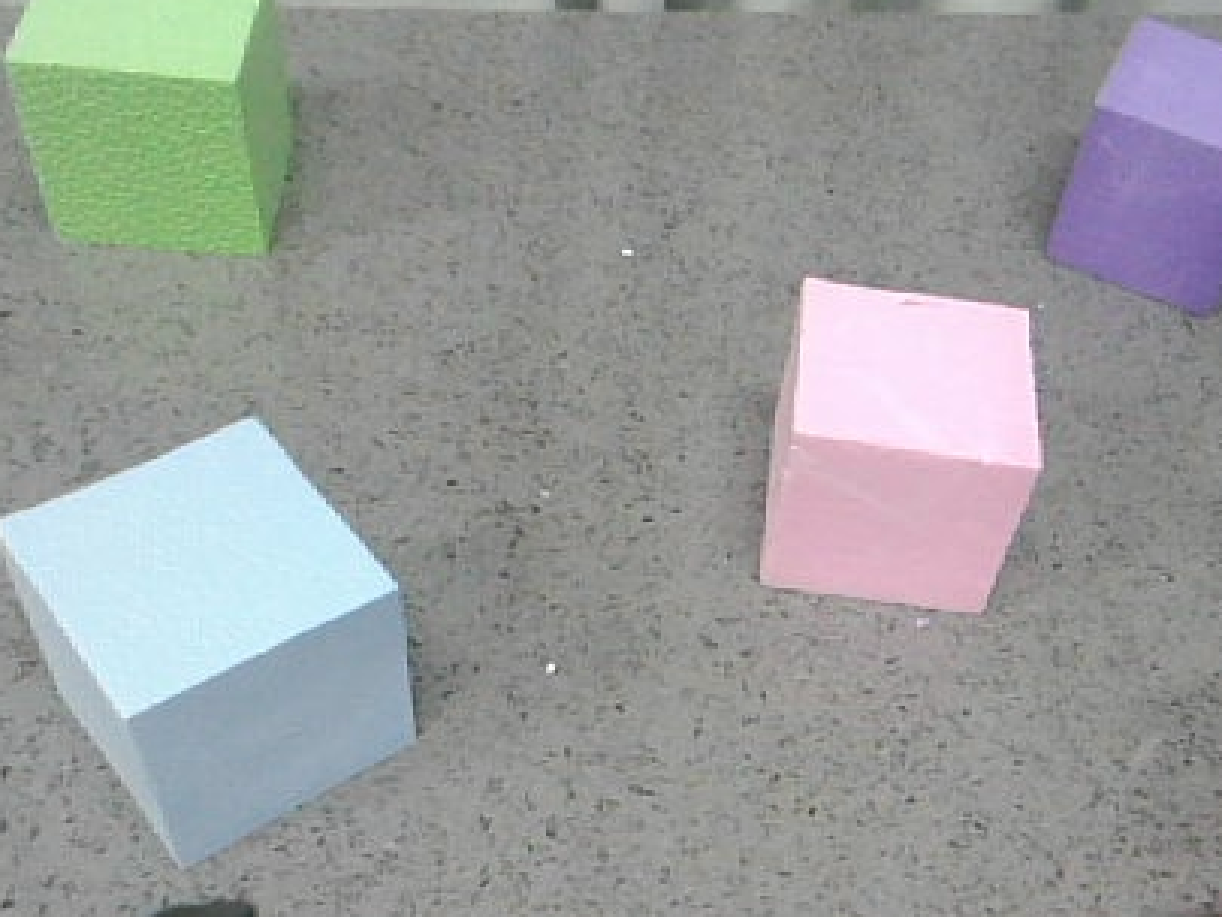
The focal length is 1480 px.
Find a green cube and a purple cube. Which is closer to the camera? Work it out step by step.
Green cube: pixel (152, 95), depth ≈ 40.8 cm
Purple cube: pixel (1184, 149), depth ≈ 46.2 cm
Comparison: 40.8 < 46.2
Answer: green cube
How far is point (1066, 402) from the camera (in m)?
0.467
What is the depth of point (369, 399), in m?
0.426
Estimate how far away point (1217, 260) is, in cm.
48.4
